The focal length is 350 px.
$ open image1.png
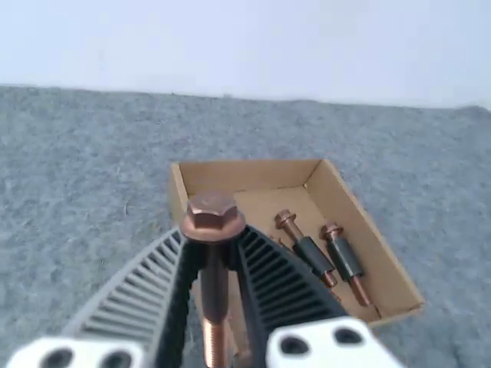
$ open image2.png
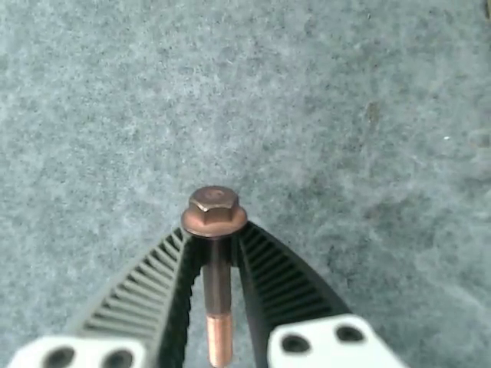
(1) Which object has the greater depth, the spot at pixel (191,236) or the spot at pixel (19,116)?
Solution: The spot at pixel (19,116)
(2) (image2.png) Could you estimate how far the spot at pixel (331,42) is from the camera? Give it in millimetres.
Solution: Roughly 178 millimeters
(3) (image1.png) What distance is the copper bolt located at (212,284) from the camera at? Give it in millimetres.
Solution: Roughly 126 millimeters
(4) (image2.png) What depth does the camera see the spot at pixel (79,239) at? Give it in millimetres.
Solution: Roughly 171 millimeters
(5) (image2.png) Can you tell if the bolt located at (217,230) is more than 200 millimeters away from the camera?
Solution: No
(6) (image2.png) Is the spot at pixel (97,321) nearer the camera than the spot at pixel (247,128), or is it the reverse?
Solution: The spot at pixel (97,321)
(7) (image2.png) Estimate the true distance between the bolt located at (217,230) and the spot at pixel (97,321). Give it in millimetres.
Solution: Roughly 45 millimeters
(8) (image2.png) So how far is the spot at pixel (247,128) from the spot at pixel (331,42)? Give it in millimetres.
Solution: Roughly 63 millimeters
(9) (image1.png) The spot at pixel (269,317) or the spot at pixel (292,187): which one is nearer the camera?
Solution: The spot at pixel (269,317)
